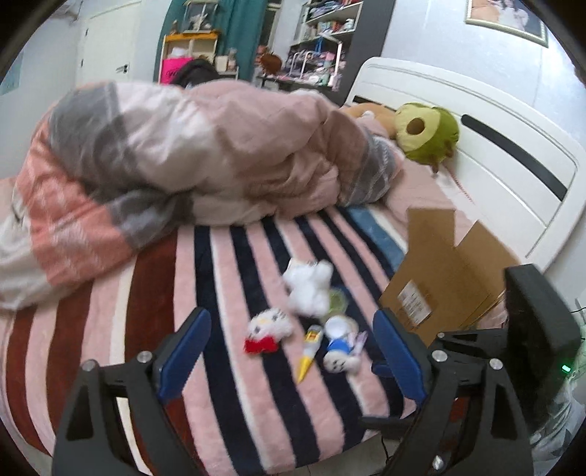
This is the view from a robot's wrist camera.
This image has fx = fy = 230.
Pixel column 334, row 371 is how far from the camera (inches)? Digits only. 10.1
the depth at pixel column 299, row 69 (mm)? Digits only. 1732
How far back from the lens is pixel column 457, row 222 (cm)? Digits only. 49.8
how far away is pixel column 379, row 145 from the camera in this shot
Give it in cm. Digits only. 48.3
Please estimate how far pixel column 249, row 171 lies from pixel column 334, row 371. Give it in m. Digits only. 0.345
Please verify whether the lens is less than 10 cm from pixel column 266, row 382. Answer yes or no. No
